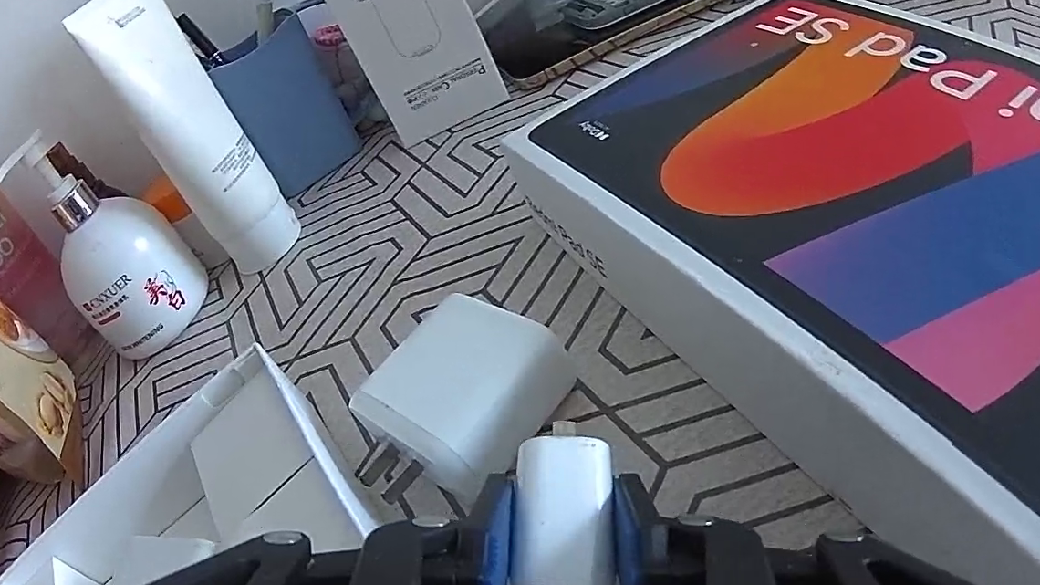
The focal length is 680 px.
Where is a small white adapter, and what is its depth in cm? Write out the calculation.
Location: (481, 374)
Edges: (409, 456), (526, 318)
Size in pixels = √((526 - 409)² + (456 - 318)²) = 181 px
Real size ≈ 5.5 cm
Distance from the camera = focal length × real size / size in pixels = 680 × 5.5 / 181 = 20.7 cm
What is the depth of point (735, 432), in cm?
19.3
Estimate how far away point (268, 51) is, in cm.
35.7
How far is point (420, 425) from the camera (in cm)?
19.3
